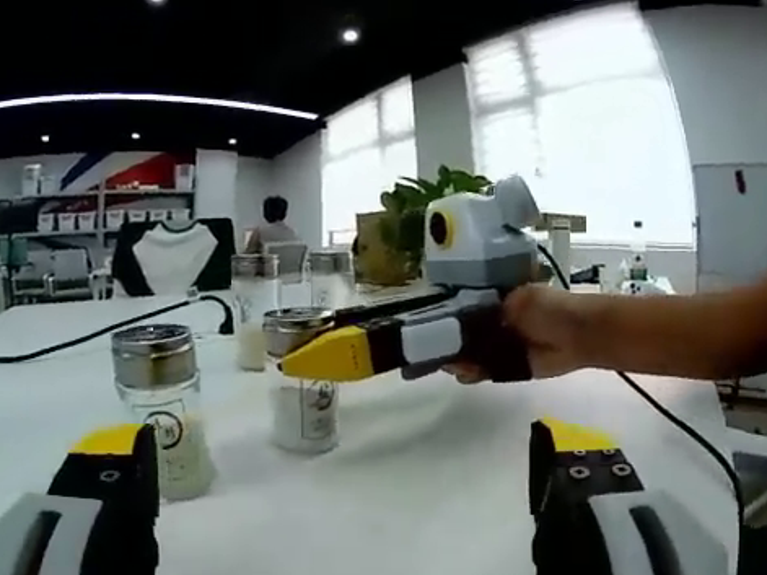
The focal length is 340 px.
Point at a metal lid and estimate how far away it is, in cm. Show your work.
Position in the image: (246, 264)
Endpoints: (232, 266), (277, 266)
Size in pixels = 277 − 232 = 45 px
Real size ≈ 4.7 cm
Depth = focal length × real size ÷ size in pixels = 340 × 4.7 ÷ 45 = 35.5 cm
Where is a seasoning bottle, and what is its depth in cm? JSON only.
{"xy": [152, 357], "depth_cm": 13.3}
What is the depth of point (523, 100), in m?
2.06
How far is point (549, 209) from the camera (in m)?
2.03
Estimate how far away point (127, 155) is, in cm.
406.1
